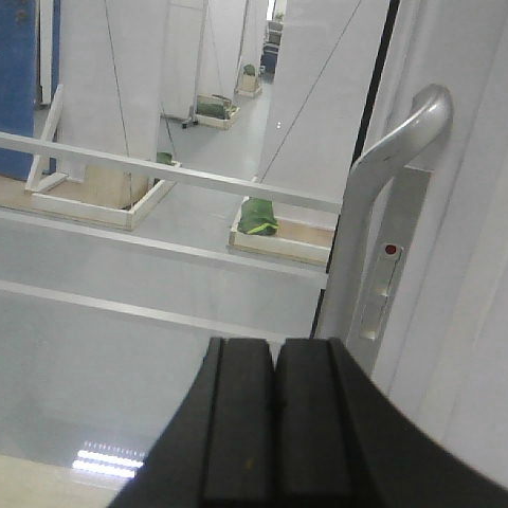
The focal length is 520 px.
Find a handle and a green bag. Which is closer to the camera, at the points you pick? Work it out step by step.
Handle: pixel (393, 169), depth: about 35.0 cm
Green bag: pixel (259, 220), depth: about 43.1 cm
Comparison: 35.0 < 43.1
Answer: handle
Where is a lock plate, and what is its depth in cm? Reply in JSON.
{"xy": [386, 287], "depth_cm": 42.6}
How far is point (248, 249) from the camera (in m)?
0.44
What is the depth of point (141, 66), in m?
0.40
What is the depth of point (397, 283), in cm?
42.6
